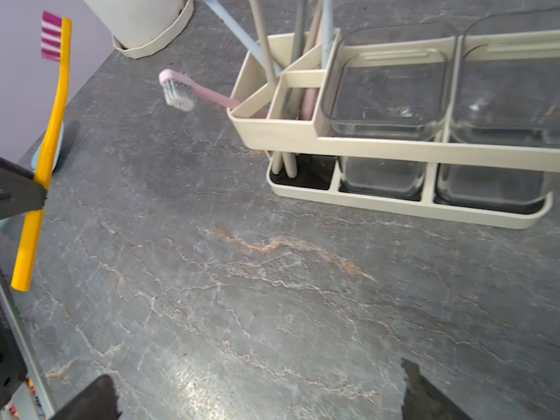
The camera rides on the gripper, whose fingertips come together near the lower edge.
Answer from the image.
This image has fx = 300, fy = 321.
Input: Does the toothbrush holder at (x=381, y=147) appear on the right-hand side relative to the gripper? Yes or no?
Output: Yes.
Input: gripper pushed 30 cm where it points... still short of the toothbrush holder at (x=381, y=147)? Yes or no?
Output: No.
